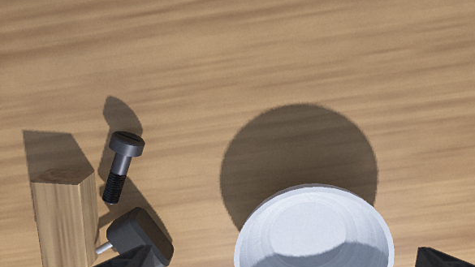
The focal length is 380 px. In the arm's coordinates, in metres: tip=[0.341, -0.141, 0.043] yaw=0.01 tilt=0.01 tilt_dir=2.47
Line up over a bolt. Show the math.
Bolt: at (121, 162)
Where the gripper would land: (275, 167)
Offset right in the image ≈ -0.090 m
Offset up in the image ≈ 0.007 m
Image right, in the arm's axes = (cos(yaw), sin(yaw)) = (cos(0.01), sin(0.01)) = (1.000, 0.010)
Image up, in the arm's axes = (-sin(yaw), cos(yaw)) = (-0.010, 1.000)
Move = offset right × image right + offset up × image up = -0.090 × (1.000, 0.010) + 0.007 × (-0.010, 1.000) = (-0.090, 0.006) m
Target = tip + move = (0.341, -0.141) + (-0.090, 0.006) = (0.251, -0.135) m
Length of the move = √((-0.090)² + 0.006²) = 0.090 m
Lined up before the move (within 0.02 m)? 0.090 ≥ 0.02, so no
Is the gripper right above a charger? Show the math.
Charger: at (136, 234)
Where the gripper would land: (275, 167)
Offset right in the image ≈ -0.082 m
Offset up in the image ≈ -0.035 m
Image right, in the arm's axes = (cos(yaw), sin(yaw)) = (cos(0.01), sin(0.01)) = (1.000, 0.010)
Image up, in the arm's axes = (-sin(yaw), cos(yaw)) = (-0.010, 1.000)
Move = offset right × image right + offset up × image up = -0.082 × (1.000, 0.010) + (-0.035) × (-0.010, 1.000) = (-0.082, -0.036) m
Target = tip + move = (0.341, -0.141) + (-0.082, -0.036) = (0.259, -0.177) m
Length of the move = √((-0.082)² + (-0.036)²) = 0.090 m
Lined up (within 0.02 m)? 0.090 ≥ 0.02, so no
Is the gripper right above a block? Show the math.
Block: at (66, 218)
Where the gripper would land: (275, 167)
Offset right in the image ≈ -0.122 m
Offset up in the image ≈ -0.026 m
Image right, in the arm's axes = (cos(yaw), sin(yaw)) = (cos(0.01), sin(0.01)) = (1.000, 0.010)
Image up, in the arm's axes = (-sin(yaw), cos(yaw)) = (-0.010, 1.000)
Move = offset right × image right + offset up × image up = -0.122 × (1.000, 0.010) + (-0.026) × (-0.010, 1.000) = (-0.122, -0.027) m
Target = tip + move = (0.341, -0.141) + (-0.122, -0.027) = (0.219, -0.168) m
Length of the move = √((-0.122)² + (-0.027)²) = 0.125 m
Lined up (within 0.02 m)? 0.125 ≥ 0.02, so no
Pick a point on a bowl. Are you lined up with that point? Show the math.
Bowl: at (313, 246)
Where the gripper would land: (275, 167)
Offset right in the image ≈ 0.026 m
Offset up in the image ≈ -0.052 m
Image right, in the arm's axes = (cos(yaw), sin(yaw)) = (cos(0.01), sin(0.01)) = (1.000, 0.010)
Image up, in the arm's axes = (-sin(yaw), cos(yaw)) = (-0.010, 1.000)
Move = offset right × image right + offset up × image up = 0.026 × (1.000, 0.010) + (-0.052) × (-0.010, 1.000) = (0.027, -0.052) m
Target = tip + move = (0.341, -0.141) + (0.027, -0.052) = (0.368, -0.193) m
Length of the move = √(0.027² + (-0.052)²) = 0.059 m
Lined up (within 0.02 m)? 0.059 ≥ 0.02, so no
